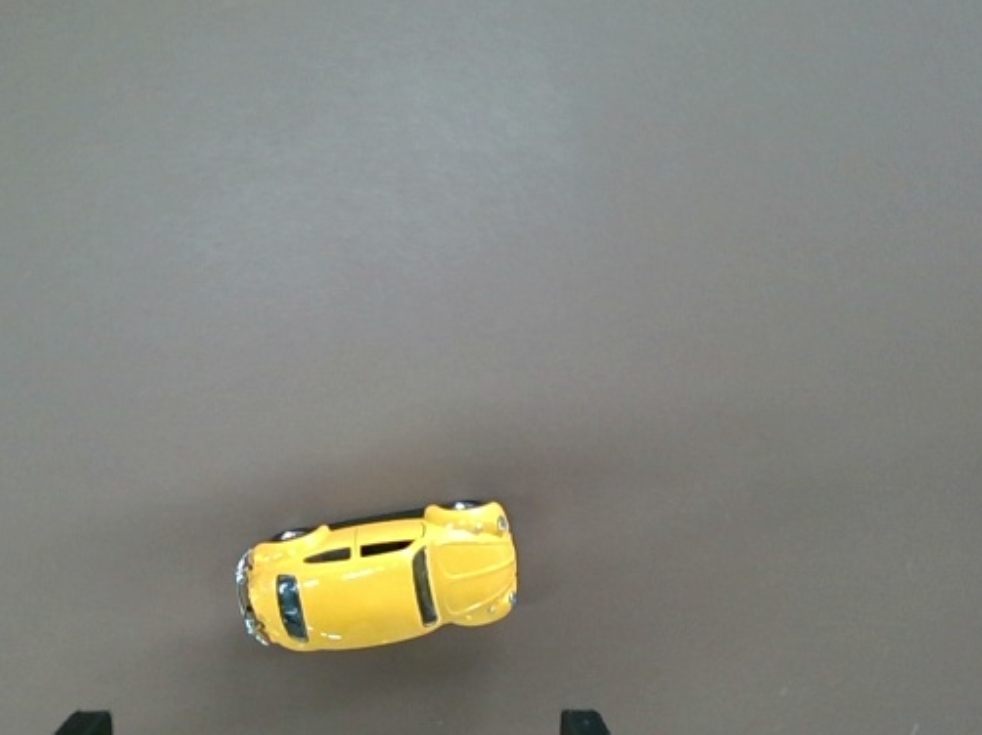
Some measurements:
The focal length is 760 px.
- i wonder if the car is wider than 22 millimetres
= yep
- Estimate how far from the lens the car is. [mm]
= 275
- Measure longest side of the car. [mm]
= 110
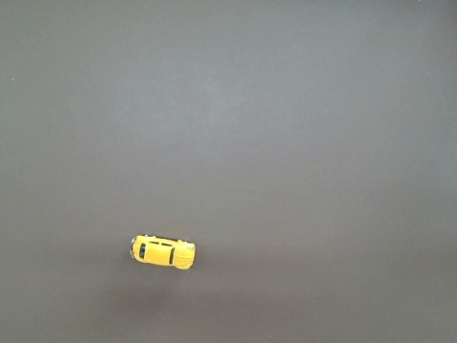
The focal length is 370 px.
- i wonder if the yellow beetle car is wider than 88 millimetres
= nope
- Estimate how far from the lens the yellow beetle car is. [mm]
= 613
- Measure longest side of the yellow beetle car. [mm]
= 108
